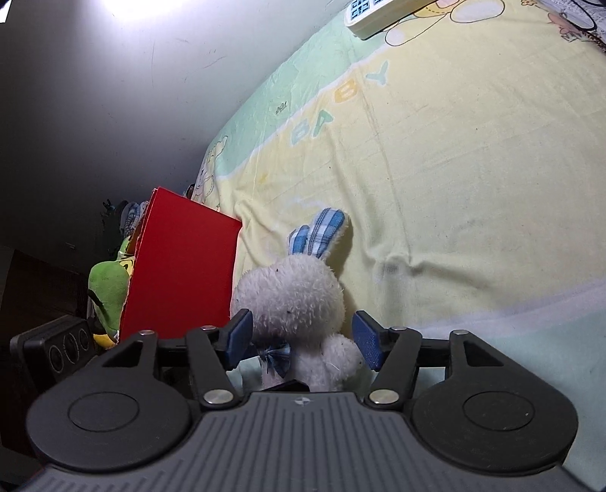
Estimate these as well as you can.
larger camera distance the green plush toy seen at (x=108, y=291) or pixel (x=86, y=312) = Pixel (x=86, y=312)
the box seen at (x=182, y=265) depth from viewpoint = 29.5 centimetres
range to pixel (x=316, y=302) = 15.0 centimetres
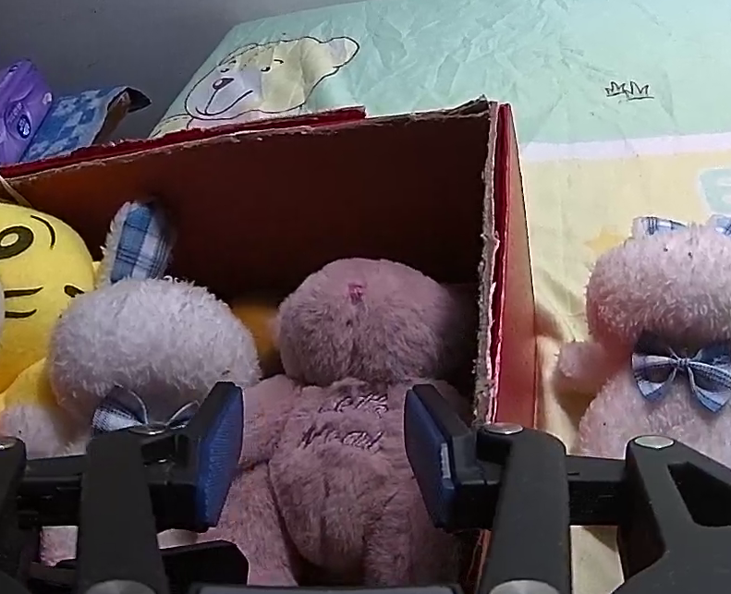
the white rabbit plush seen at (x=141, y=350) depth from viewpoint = 22.0 centimetres
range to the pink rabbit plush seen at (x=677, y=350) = 23.3 centimetres
